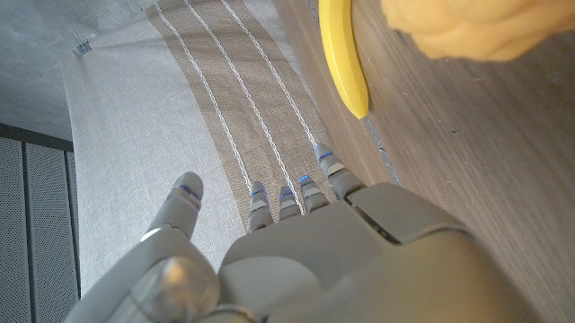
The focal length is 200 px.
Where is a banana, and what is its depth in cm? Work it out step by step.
Pixel: (336, 30)
Edge pixels: (327, 61), (356, 56)
Size in pixels = √((356 - 327)² + (61 - 56)²) = 29 px
Physical size ≈ 3.4 cm
Depth = focal length · physical size / size in pixels = 200 · 3.4 / 29 = 23.4 cm
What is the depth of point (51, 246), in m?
1.06
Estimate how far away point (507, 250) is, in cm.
14.2
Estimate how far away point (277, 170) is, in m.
0.56
